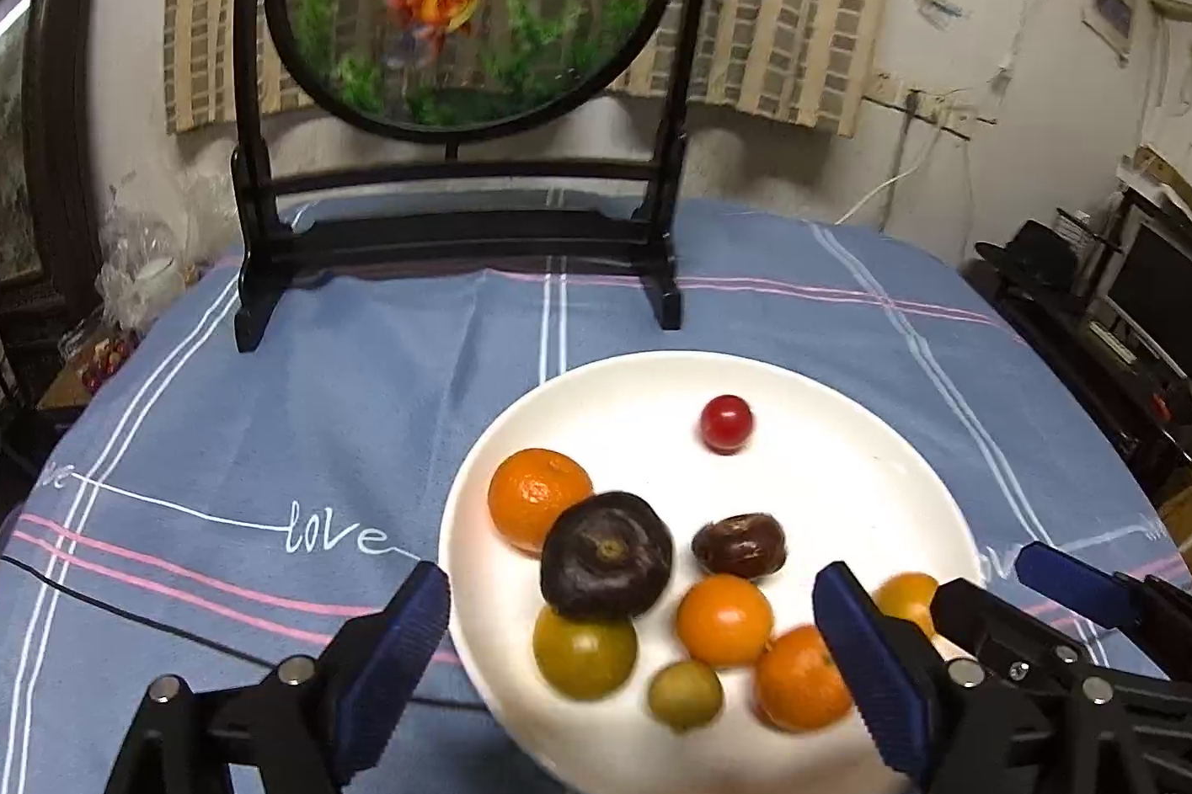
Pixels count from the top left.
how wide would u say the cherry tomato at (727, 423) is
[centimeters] 3.0 cm
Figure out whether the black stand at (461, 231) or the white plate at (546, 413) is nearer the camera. the white plate
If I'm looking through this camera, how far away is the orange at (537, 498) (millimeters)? 205 mm
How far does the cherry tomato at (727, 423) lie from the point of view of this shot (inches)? 10.8 in
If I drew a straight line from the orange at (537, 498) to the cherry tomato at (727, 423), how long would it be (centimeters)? 11.6 cm
